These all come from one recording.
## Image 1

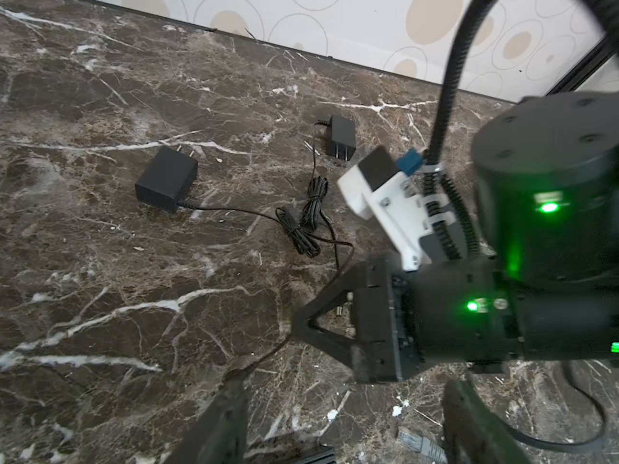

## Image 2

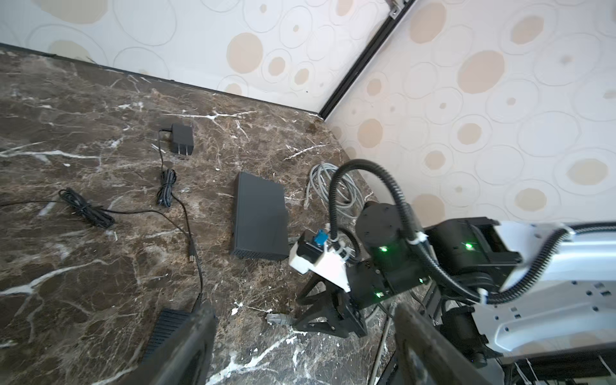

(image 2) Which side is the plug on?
left
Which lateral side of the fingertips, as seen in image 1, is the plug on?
left
